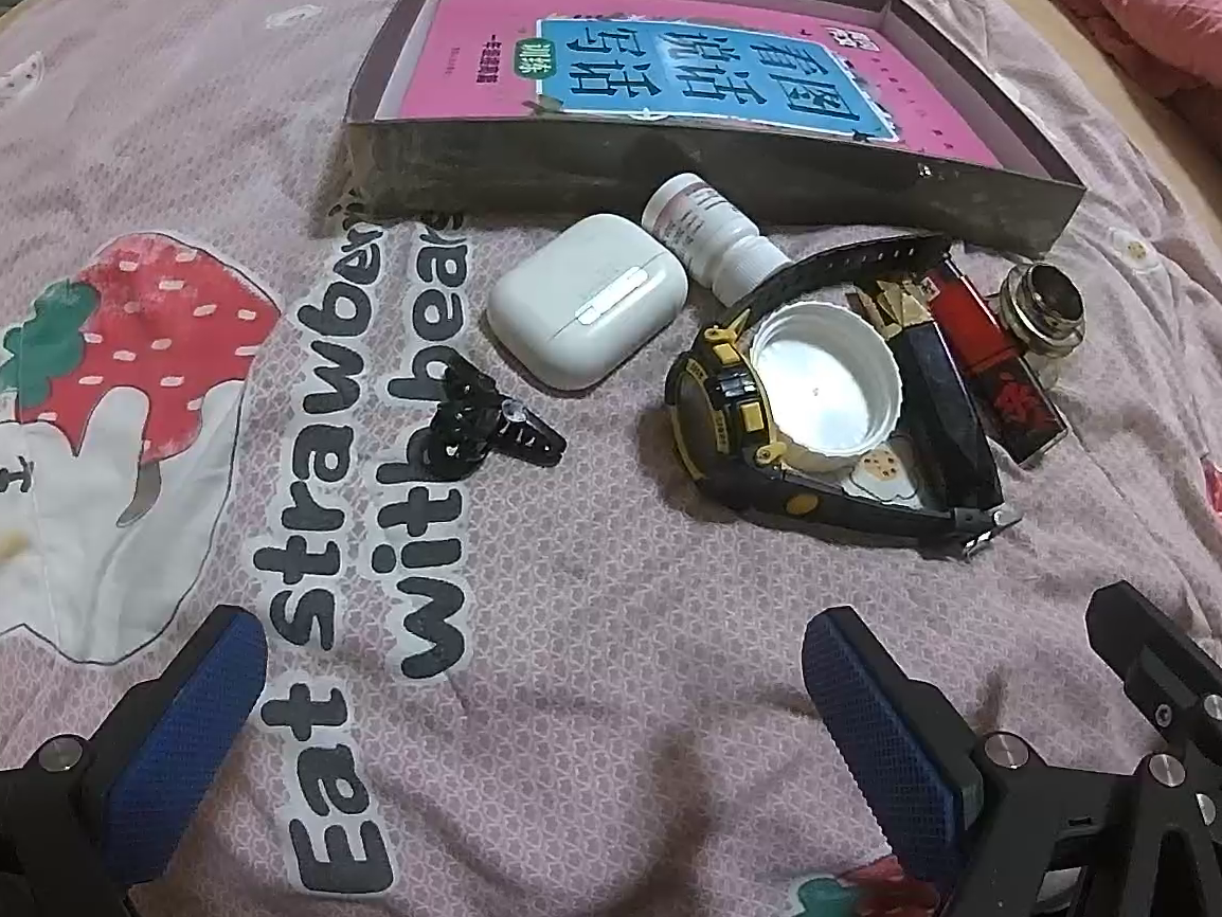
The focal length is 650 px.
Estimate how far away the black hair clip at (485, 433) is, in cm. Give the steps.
Physical size: about 2.9 cm
Edge pixels: (447, 480), (514, 398)
Apparent size = sqrt((514 - 447)^2 + (480 - 398)^2) = 106 px
Distance = focal length * physical size / apparent size = 650 * 2.9 / 106 = 17.8 cm
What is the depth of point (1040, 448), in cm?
17.3
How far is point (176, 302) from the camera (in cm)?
19.3
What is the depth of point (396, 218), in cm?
22.1
